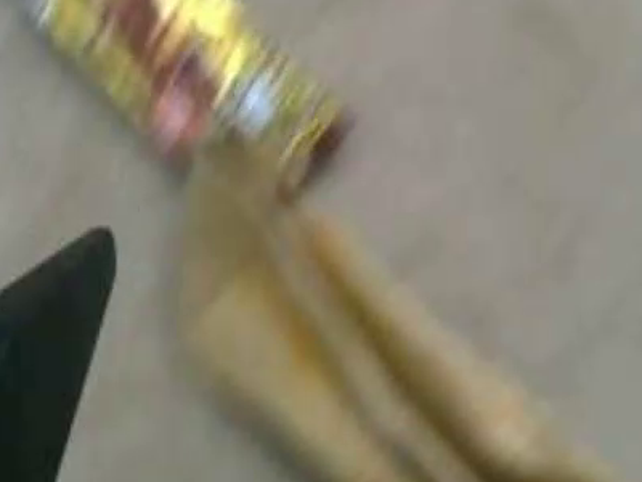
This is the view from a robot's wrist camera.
### please estimate depth for the gold wrapper @ (154, 10)
In millimetres, please.
In this image, the depth of the gold wrapper @ (154, 10) is roughly 393 mm.

### Estimate the distance between the camera and point (329, 376). In millimetres, please.
The image puts point (329, 376) at a depth of 296 mm.

### Please compute the straight-line distance between point (491, 360) and the gold wrapper @ (154, 10). In millimetres, please.
A string stretched from point (491, 360) to the gold wrapper @ (154, 10) would measure 206 mm.

